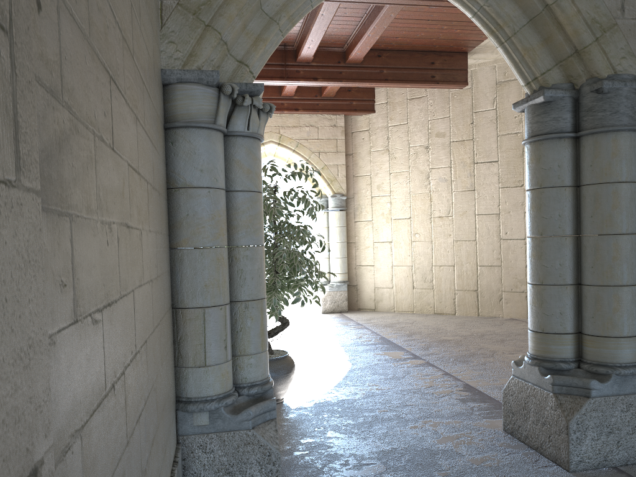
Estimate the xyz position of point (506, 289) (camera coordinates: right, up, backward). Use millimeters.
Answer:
(2452, -333, -7158)

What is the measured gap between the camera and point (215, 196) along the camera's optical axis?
2160mm

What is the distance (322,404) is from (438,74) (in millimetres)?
4691

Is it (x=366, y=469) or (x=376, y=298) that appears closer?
(x=366, y=469)

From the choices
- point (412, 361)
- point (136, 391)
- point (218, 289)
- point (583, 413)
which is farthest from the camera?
point (412, 361)

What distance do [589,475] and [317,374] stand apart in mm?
2330

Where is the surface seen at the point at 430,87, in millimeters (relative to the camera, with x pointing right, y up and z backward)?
(1394, 2187, -6803)

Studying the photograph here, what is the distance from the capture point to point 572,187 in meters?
2.59

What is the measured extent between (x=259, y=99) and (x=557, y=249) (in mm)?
1537

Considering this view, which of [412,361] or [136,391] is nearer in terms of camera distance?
[136,391]

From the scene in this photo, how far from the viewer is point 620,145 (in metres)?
2.45

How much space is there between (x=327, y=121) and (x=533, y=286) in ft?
19.4

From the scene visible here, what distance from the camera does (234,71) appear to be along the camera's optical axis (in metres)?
2.31

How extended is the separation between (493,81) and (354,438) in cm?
569

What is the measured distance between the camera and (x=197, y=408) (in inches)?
83.5

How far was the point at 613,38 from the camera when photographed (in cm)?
245

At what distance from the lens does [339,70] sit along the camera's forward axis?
6.48 m

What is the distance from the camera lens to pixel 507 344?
5416 millimetres

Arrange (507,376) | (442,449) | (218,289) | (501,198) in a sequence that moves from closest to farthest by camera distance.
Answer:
(218,289)
(442,449)
(507,376)
(501,198)

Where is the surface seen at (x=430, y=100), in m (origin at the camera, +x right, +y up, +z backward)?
(1.55, 2.27, -7.61)

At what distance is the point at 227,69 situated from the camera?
230 centimetres

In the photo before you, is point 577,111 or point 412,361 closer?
point 577,111

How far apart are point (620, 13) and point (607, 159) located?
25.7 inches
